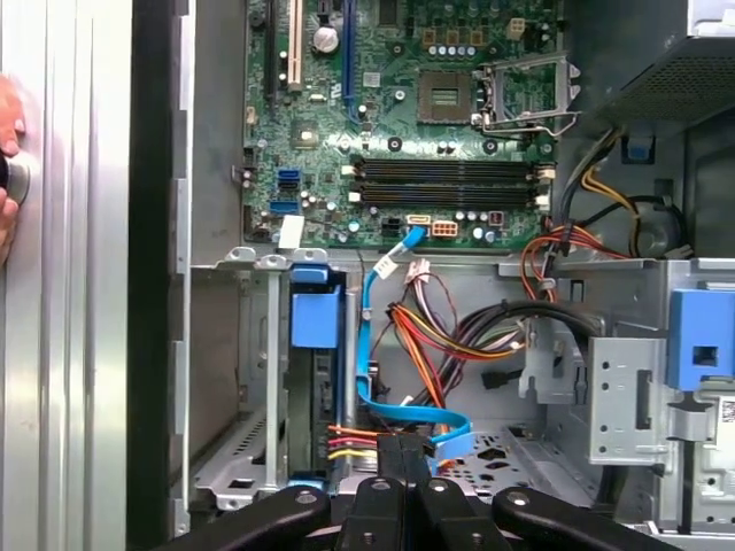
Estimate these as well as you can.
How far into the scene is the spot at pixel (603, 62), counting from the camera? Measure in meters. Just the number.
0.296
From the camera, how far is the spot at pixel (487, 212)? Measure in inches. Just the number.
14.0
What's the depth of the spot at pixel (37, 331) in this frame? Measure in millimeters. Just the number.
387
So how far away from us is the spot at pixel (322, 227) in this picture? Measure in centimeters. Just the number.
36.1
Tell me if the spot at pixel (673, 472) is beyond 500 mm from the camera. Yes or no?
No
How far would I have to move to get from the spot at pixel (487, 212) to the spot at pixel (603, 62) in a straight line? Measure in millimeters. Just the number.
124
